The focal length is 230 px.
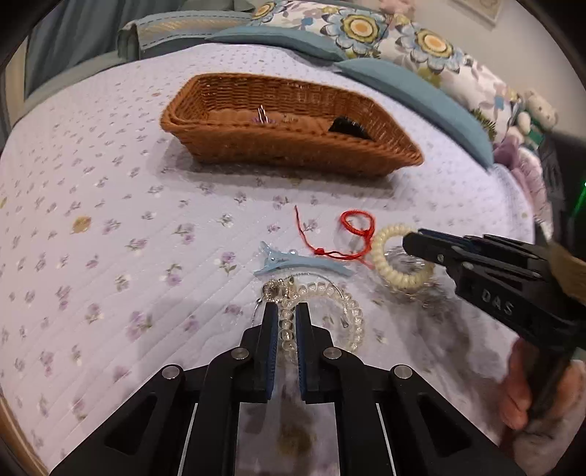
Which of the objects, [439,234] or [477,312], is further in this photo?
[477,312]

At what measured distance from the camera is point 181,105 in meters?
0.182

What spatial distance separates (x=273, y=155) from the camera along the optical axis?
0.212 m

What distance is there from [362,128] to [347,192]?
0.081 metres

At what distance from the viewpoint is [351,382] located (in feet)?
0.197

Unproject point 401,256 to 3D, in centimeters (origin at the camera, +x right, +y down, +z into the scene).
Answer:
(10.4, 0.5, 19.1)

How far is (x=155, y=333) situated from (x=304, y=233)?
13.7 cm

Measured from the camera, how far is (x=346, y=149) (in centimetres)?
18.8

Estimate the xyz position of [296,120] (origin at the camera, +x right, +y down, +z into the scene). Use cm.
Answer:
(1.1, -18.9, 29.1)

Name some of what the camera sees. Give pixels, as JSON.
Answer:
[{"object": "clear bead bracelet", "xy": [284, 326]}]

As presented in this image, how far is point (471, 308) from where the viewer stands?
0.580 ft

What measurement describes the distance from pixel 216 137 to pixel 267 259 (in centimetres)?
11.4

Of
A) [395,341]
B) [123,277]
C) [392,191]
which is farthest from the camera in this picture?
[392,191]

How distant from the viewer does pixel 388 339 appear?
0.145 metres

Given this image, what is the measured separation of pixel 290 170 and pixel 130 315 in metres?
0.203

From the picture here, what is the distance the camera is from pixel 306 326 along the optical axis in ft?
0.316

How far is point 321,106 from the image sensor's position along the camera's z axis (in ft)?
0.987
